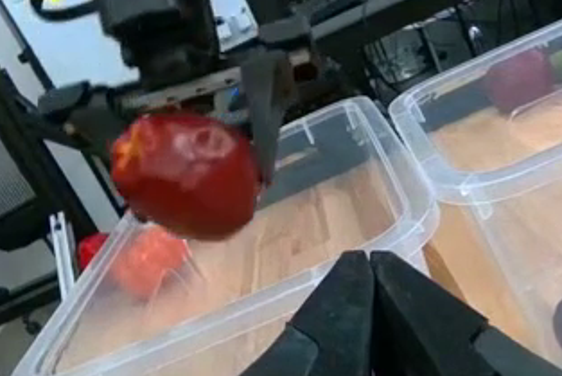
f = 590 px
In a selfie-style mirrored version of this photo, is the pepper at pixel 185,171 on the left side? Answer in JSON.
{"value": "no"}

Where should a robot be, right or left of the pepper at pixel 185,171, to push it away from the side edge of the picture it's nearest? Answer in JSON.
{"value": "left"}

